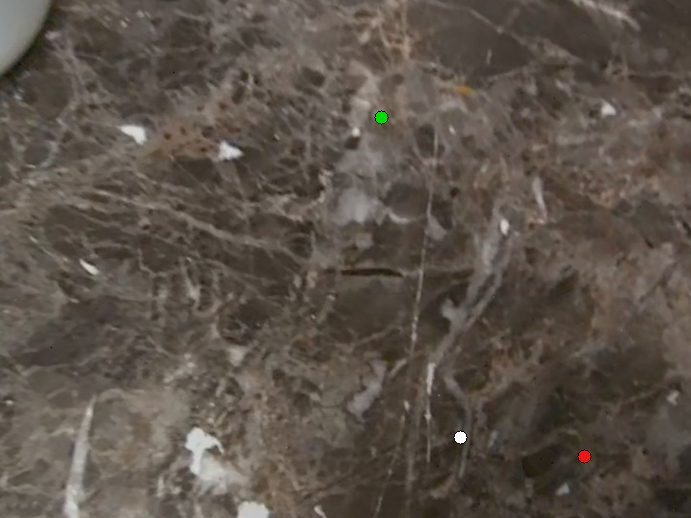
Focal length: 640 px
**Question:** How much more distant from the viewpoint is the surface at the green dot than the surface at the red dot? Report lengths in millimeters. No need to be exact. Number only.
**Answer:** 27

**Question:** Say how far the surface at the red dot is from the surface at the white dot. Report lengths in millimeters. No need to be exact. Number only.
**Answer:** 33

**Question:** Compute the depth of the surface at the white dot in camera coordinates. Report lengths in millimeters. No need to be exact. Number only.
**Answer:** 172

